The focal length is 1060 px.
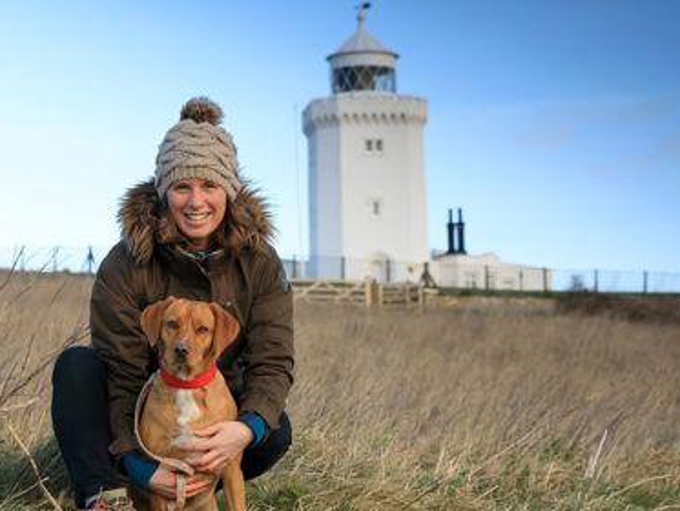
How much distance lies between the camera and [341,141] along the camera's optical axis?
40384 millimetres

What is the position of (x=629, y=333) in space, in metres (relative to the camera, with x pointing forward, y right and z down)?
(17.61, 4.77, 1.28)

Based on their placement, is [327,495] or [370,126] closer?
[327,495]

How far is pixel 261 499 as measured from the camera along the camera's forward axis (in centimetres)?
395

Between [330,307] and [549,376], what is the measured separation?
422 inches

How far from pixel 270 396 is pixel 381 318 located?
1378 cm

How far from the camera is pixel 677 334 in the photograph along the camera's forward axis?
60.7ft

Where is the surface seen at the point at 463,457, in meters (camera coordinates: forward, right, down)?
(4.92, 0.57, 0.93)

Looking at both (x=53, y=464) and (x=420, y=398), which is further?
(x=420, y=398)

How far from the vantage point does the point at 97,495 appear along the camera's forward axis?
10.9 ft

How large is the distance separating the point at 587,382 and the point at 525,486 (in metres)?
6.36

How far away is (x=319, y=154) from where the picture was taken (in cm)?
4106

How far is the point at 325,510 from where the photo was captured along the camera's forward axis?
391 cm

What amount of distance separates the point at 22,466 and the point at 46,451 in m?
0.14

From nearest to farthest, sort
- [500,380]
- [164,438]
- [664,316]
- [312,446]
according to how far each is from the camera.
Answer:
[164,438] → [312,446] → [500,380] → [664,316]

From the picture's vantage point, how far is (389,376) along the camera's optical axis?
8869 mm

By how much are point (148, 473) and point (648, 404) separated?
6.82m

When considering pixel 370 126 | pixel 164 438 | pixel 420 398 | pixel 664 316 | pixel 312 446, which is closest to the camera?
pixel 164 438

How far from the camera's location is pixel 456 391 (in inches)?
325

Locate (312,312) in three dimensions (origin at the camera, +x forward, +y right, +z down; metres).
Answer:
(17.10, -0.44, 0.92)

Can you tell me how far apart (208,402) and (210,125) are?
0.96 meters

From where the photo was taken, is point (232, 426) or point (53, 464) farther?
point (53, 464)

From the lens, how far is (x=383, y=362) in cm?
1053
